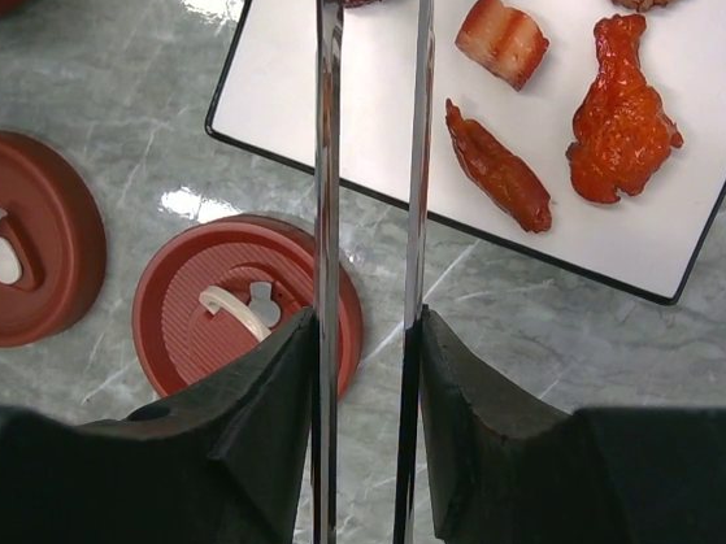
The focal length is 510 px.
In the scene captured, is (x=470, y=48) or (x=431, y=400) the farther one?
(x=470, y=48)

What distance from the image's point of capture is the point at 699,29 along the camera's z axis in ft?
0.624

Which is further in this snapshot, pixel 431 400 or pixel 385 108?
pixel 385 108

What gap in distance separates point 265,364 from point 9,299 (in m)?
0.244

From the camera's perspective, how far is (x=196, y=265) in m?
0.257

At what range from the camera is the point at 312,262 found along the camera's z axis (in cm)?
23.7

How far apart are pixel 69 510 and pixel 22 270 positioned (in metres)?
0.273

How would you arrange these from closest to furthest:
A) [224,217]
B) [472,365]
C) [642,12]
[472,365] < [642,12] < [224,217]

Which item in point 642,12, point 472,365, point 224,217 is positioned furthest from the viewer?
point 224,217

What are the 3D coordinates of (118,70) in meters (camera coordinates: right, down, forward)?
(-0.122, -0.100, 0.255)

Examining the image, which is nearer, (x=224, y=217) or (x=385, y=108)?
(x=385, y=108)

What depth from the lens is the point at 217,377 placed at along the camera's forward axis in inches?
3.77

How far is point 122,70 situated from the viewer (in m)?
0.254

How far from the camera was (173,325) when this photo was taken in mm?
267

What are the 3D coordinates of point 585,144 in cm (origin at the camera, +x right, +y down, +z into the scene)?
(8.7, -5.0, 19.5)

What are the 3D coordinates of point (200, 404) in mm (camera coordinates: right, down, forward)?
(-25, 21, 81)

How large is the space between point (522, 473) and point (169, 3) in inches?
10.54

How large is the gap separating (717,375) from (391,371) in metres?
0.154

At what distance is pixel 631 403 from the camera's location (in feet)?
0.788

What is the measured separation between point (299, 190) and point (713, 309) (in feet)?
0.659

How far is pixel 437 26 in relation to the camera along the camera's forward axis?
21.1 centimetres

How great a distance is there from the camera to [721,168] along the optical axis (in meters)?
0.195

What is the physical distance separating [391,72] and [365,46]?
1.6 centimetres
